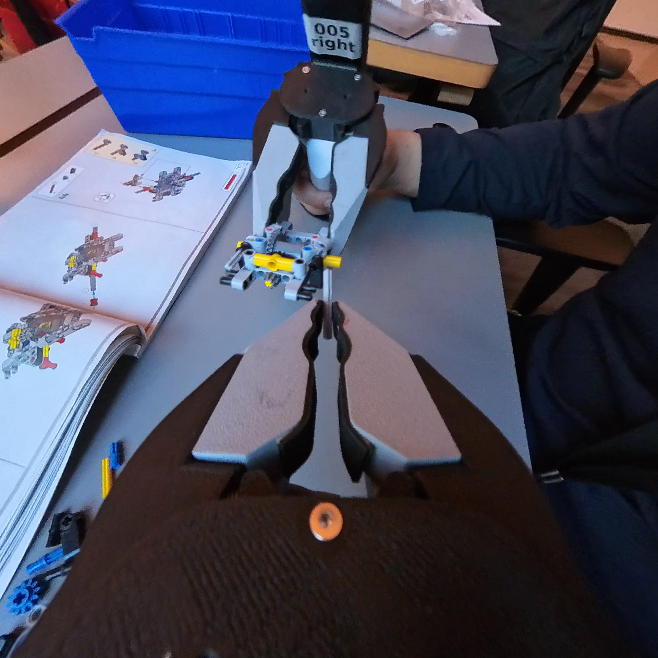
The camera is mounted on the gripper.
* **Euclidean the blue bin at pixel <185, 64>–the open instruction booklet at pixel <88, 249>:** 235mm.
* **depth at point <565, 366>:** 245mm.
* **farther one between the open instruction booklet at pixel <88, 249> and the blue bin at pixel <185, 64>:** The blue bin.
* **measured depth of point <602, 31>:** 3519mm.
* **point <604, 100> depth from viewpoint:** 2582mm.
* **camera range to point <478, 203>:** 334mm.
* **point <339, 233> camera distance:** 193mm.
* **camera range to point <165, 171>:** 327mm.
